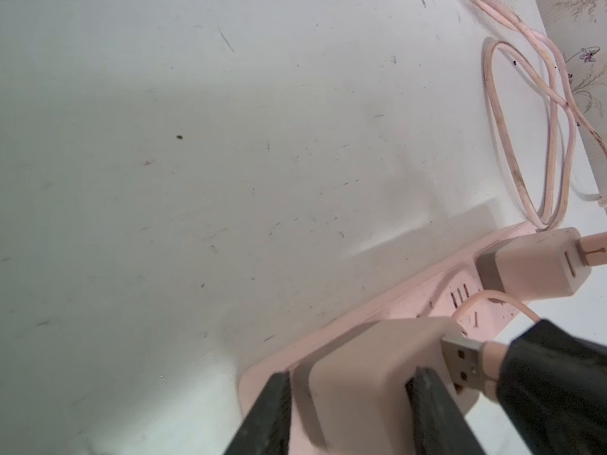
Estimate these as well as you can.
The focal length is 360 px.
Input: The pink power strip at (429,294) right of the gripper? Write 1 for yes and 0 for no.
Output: 1
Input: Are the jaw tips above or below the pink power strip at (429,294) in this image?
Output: below
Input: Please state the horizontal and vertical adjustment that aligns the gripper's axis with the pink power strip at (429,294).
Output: right 3.7 centimeters, down 3.8 centimeters
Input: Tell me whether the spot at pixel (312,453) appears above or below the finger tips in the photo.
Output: below
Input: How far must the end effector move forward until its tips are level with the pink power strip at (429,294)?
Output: 7.4 centimeters
